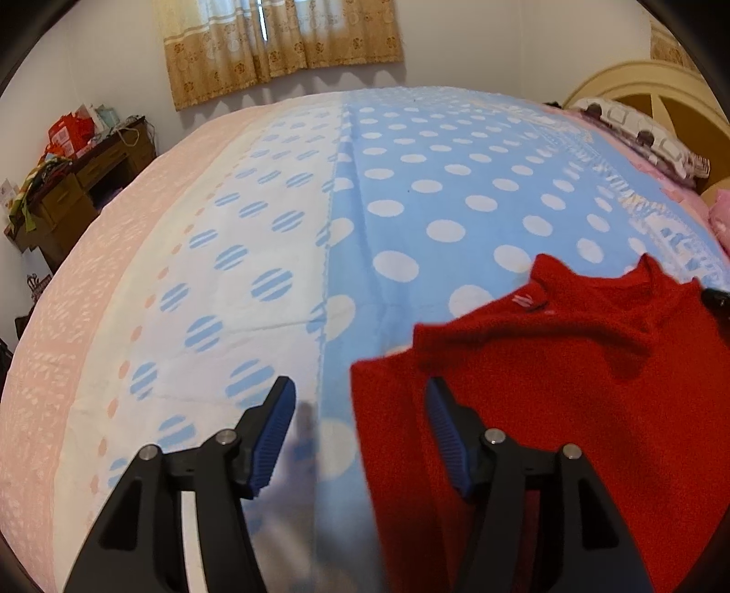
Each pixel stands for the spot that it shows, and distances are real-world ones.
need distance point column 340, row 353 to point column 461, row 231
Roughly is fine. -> 5 inches
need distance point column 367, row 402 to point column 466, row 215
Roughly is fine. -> 7 inches
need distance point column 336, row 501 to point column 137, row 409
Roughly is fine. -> 5 inches
